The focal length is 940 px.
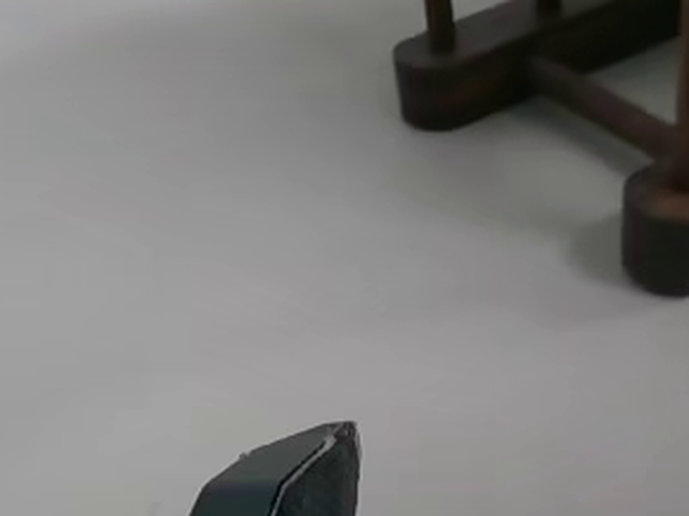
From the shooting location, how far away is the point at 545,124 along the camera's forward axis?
0.847 feet

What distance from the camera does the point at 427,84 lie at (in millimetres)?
256

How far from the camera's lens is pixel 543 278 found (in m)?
0.208

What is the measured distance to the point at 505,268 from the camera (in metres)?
0.213

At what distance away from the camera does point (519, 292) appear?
20.6 cm

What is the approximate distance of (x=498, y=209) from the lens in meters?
0.231

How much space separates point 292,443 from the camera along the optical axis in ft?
0.301

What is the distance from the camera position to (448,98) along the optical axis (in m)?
0.257
